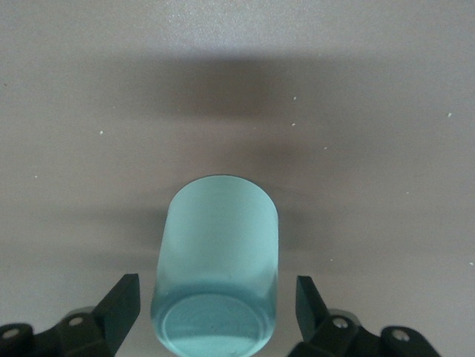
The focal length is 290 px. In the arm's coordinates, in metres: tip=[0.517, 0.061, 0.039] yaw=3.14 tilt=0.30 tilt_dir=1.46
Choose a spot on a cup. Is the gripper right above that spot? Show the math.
Cup: pixel (215, 245)
Going straight down, the gripper lands at: (220, 284)
Error right in the picture ≈ 0.001 m
Error up in the picture ≈ 0.039 m
Picture right, in the arm's axes = (cos(yaw), sin(yaw)) = (cos(3.14), sin(3.14)) = (-1.000, 0.002)
Picture up, in the arm's axes = (-sin(yaw), cos(yaw)) = (-0.002, -1.000)
Move = error right * picture right + error up * picture up = 0.001 * (-1.000, 0.002) + 0.039 * (-0.002, -1.000) = (-0.001, -0.039) m
Goal = tip + move = (0.517, 0.061) + (-0.001, -0.039) = (0.516, 0.022) m
Length of the move = sqrt((-0.001)^2 + (-0.039)^2) = 0.039 m
Lined up (within 0.02 m)? 0.039 >= 0.02, so no
